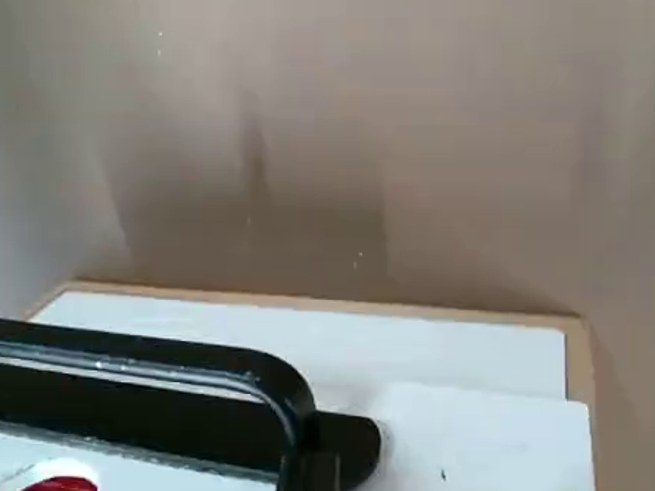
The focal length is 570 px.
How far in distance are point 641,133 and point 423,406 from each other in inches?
6.02

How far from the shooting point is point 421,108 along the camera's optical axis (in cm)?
27.0

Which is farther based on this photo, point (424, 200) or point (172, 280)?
point (172, 280)

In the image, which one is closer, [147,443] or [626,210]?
[147,443]

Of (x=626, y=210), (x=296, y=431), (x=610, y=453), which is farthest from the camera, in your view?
(x=610, y=453)

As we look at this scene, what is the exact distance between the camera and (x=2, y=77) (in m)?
0.340

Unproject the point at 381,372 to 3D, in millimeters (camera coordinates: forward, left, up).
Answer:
(274, -27, -62)

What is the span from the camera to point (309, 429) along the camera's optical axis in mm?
164

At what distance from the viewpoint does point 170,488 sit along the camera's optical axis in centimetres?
17.0

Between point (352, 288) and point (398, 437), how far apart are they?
14.6 cm

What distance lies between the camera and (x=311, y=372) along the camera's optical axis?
282 millimetres

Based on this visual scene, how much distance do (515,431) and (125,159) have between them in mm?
263

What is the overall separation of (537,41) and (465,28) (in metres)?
0.031

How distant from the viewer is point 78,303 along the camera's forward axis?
375mm

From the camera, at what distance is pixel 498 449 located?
0.595 feet

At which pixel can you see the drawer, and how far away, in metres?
(462, 440), 0.186 metres

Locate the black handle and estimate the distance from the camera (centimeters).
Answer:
(96, 350), 17.5 centimeters

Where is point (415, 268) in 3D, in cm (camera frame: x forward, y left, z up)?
(31.1, -4.9, -1.3)

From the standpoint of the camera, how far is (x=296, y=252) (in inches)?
13.08
